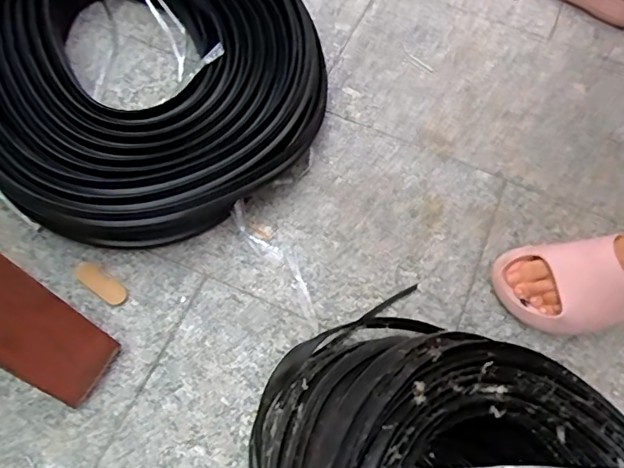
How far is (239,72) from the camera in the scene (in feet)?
2.339

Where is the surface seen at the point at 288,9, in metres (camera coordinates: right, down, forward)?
(-0.033, -0.321, 0.764)

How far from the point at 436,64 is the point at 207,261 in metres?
0.476

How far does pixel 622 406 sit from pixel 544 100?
0.446 m

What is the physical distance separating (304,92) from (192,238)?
9.31 inches

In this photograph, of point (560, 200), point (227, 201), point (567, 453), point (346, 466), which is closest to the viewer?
point (346, 466)

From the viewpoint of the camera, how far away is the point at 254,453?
53.9 cm

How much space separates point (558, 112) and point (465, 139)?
0.520 ft

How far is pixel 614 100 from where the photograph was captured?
2.665 ft

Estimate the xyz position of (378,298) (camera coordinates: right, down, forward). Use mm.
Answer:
(80, 78, 642)

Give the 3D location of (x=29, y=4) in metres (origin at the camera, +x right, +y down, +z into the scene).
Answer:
(-0.415, -0.338, 0.784)

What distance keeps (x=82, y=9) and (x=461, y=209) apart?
2.234 feet

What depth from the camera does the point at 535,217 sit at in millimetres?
707

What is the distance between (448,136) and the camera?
76.4 centimetres

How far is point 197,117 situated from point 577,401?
20.69 inches

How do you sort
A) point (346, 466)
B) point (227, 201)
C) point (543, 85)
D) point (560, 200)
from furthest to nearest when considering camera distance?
1. point (543, 85)
2. point (560, 200)
3. point (227, 201)
4. point (346, 466)

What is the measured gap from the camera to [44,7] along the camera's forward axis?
801 mm

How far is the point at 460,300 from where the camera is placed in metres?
0.647

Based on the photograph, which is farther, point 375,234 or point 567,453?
point 375,234

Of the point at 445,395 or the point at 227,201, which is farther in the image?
the point at 227,201

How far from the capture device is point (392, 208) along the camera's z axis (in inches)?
27.76

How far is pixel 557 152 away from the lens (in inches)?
29.93

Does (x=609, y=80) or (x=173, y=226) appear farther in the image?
(x=609, y=80)
